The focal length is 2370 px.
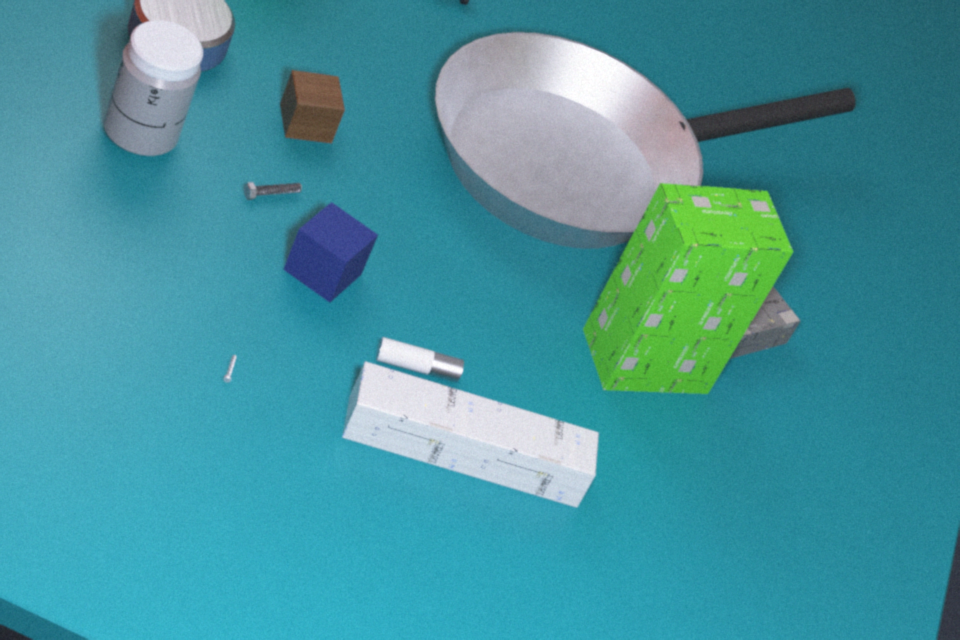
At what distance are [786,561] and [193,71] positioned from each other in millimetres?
588

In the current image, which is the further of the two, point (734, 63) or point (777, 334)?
point (734, 63)

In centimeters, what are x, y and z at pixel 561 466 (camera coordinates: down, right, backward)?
(10.7, 6.0, -173.5)

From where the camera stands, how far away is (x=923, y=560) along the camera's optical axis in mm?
1847

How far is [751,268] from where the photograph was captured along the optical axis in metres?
1.785

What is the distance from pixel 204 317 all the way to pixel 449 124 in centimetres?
33.4

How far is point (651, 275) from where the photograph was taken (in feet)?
5.876

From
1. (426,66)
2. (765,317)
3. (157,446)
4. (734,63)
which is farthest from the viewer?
(734,63)

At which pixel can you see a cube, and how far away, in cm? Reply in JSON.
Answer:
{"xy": [330, 252], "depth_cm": 179.9}

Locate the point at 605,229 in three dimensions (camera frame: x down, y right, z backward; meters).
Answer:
(-0.073, 0.102, -1.921)

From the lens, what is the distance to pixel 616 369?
6.043 feet

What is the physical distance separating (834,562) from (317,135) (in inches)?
21.35

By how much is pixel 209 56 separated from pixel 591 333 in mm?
390

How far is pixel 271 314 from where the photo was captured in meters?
1.797

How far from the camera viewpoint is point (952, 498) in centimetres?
190.7

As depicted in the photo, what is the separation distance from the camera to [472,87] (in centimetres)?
204.1

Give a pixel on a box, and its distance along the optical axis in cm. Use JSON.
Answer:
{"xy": [471, 434], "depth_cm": 172.4}

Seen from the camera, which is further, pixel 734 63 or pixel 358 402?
pixel 734 63

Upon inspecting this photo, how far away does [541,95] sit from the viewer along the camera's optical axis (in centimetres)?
208.0
